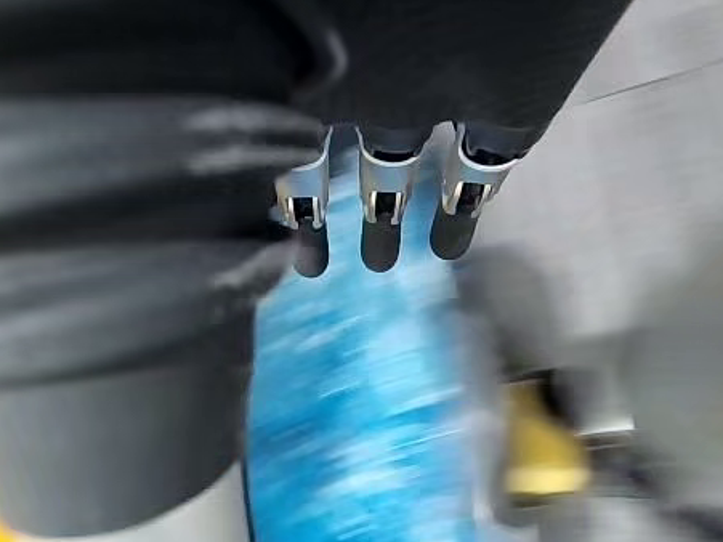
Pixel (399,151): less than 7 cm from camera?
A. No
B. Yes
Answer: A
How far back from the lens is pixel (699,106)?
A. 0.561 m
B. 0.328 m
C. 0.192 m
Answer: A
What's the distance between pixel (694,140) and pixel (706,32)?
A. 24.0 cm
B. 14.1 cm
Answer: B
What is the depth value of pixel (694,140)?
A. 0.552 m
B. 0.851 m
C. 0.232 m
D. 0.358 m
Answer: A
